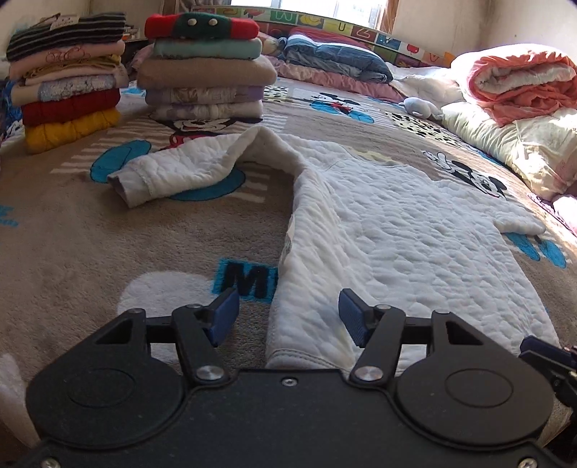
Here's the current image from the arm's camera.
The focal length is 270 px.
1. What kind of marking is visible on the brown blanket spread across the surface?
Cartoon characters and lettering
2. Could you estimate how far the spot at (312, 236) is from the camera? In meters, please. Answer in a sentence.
The depth is 0.184 metres.
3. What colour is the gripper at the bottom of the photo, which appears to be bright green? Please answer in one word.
Black
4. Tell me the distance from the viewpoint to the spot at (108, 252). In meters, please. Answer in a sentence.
The depth is 0.170 metres.
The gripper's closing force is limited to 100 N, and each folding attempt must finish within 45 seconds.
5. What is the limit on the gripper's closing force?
100 N
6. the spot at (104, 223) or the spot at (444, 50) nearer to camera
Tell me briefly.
the spot at (104, 223)
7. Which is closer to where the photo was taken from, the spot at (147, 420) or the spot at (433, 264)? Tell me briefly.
Going with the spot at (147, 420).
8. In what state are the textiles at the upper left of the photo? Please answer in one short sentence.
They are folded and stacked in piles.
